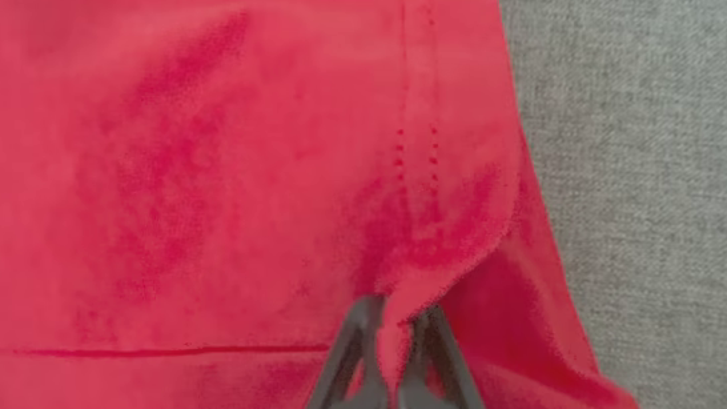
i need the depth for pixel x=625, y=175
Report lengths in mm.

around 128 millimeters

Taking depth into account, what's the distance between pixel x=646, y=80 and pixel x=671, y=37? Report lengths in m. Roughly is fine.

around 0.01 meters

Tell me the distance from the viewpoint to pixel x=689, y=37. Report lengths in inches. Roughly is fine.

around 5 inches

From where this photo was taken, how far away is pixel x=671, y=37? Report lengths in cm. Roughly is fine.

around 13 centimeters

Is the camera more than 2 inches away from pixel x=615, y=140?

yep

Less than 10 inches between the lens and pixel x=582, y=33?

yep

